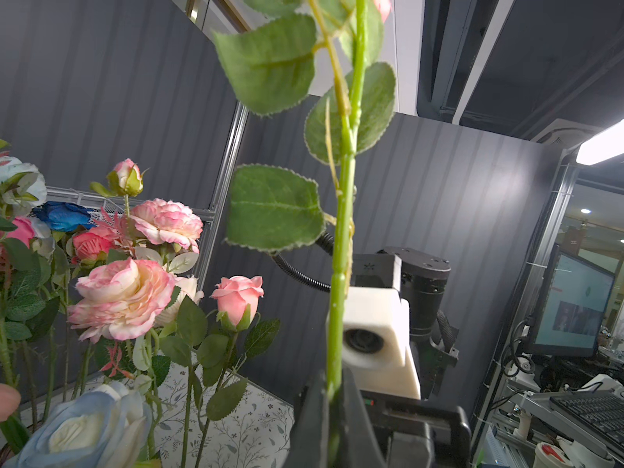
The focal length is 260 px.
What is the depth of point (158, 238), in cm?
25.5
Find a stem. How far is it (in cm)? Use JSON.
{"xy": [25, 346], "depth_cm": 32.8}
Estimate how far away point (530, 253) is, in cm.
70.8
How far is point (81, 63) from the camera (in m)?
0.520
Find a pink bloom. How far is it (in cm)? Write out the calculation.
Location: (126, 288)
Edges: (118, 261), (125, 339)
Span in pixels = √((125 - 118)² + (339 - 261)²) = 78 px
Physical span ≈ 6.7 cm
Depth = focal length · physical span / span in pixels = 260 · 6.7 / 78 = 22.3 cm
